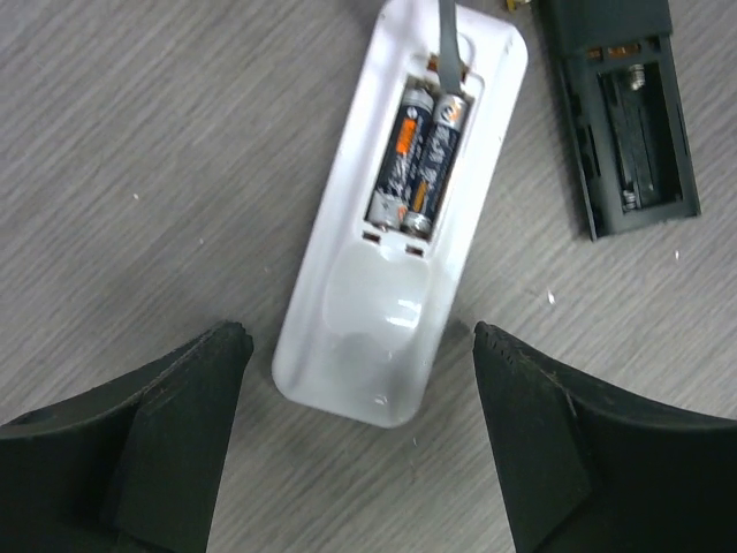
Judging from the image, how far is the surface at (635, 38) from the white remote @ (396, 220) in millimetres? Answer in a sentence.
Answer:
In the real scene, the surface at (635, 38) and the white remote @ (396, 220) are separated by 97 millimetres, point to point.
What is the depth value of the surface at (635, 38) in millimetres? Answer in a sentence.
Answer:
The z-distance from the camera to the surface at (635, 38) is 143 millimetres.
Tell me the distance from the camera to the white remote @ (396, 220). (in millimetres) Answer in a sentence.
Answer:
The scene depth at the white remote @ (396, 220) is 137 millimetres.
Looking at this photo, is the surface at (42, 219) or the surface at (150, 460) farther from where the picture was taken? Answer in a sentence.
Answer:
As for the surface at (42, 219) and the surface at (150, 460), the farther away is the surface at (42, 219).
